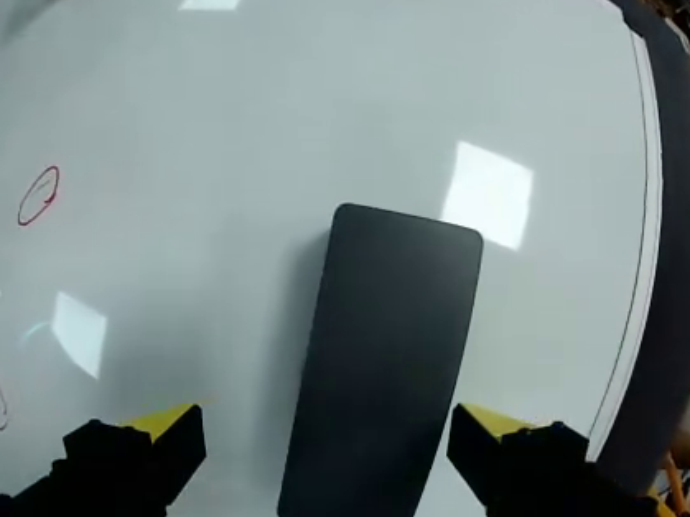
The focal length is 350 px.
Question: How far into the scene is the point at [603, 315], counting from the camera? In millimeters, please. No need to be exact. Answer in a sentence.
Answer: The estimated depth of the point at [603, 315] from the camera is 138 mm.

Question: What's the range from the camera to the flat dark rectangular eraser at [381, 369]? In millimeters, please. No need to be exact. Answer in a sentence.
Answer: The flat dark rectangular eraser at [381, 369] has a depth from the camera of 100 mm.

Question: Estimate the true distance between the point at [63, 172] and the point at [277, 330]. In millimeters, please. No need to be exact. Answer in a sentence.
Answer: The direct distance between the point at [63, 172] and the point at [277, 330] works out to 148 mm.

